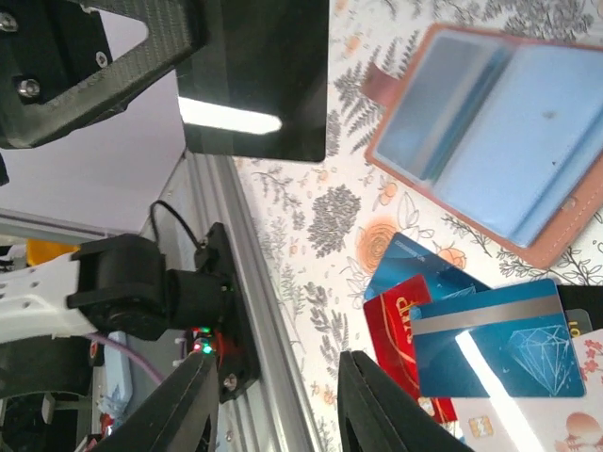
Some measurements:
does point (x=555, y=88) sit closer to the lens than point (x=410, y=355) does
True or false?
True.
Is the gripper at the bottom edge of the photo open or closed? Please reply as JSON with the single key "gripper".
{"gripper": "open"}
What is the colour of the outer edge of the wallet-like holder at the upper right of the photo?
The outer edge of the holder is brown.
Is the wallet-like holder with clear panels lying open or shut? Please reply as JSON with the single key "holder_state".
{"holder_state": "open"}
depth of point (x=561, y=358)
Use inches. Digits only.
7.6
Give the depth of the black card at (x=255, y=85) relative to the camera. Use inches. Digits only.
5.2
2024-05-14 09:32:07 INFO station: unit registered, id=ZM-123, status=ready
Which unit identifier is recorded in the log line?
ZM-123
